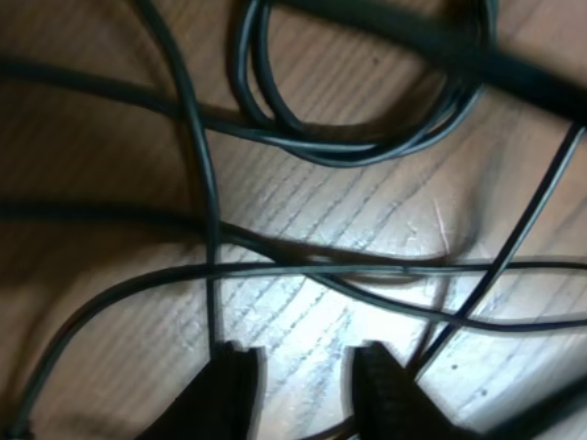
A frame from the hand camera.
(1) Judging by depth only, is the surface at column 232, row 110 nearer to the viewer than the surface at column 512, row 107?
1) Yes 2) No
Solution: 1) Yes
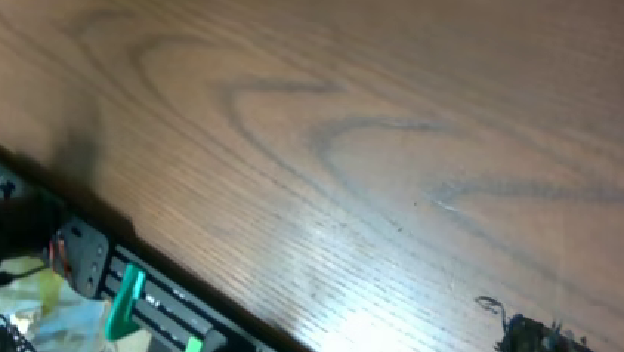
(2) Judging by depth only, is the surface at column 206, row 252 nearer to the viewer than the surface at column 570, row 18?
1) Yes 2) No
Solution: 2) No
